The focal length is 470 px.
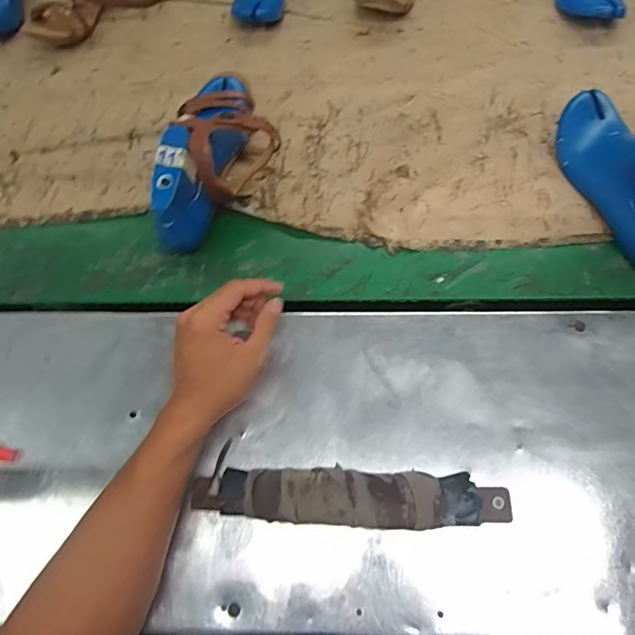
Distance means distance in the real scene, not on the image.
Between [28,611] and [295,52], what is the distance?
2.460 ft

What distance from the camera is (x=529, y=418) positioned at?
0.460m

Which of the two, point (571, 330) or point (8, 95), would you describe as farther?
point (8, 95)

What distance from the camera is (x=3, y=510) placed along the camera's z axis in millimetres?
500

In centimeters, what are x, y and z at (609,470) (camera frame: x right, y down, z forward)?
(27.5, 14.2, 43.7)

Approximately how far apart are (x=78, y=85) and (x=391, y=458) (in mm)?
739

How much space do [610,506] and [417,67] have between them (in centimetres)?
62.8

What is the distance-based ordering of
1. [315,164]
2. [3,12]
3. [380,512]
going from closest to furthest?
1. [380,512]
2. [315,164]
3. [3,12]

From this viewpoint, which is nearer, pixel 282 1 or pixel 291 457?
pixel 291 457

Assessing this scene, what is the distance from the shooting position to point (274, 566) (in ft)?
1.459

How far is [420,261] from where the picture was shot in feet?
1.780

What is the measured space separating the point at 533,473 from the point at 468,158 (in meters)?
0.393

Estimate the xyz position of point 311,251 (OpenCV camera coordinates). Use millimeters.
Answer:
(-5, -81, 564)

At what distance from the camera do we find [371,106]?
659mm

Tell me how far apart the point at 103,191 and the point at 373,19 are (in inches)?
20.27

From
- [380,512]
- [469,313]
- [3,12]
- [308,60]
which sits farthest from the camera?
[3,12]

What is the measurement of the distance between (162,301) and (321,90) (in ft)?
1.286

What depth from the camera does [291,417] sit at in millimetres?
495

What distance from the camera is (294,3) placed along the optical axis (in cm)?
78.4

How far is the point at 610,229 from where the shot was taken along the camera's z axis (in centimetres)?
52.7

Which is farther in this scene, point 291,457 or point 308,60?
point 308,60

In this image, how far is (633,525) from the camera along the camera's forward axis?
1.363 feet

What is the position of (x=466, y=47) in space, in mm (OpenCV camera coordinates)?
(239, -432, 696)
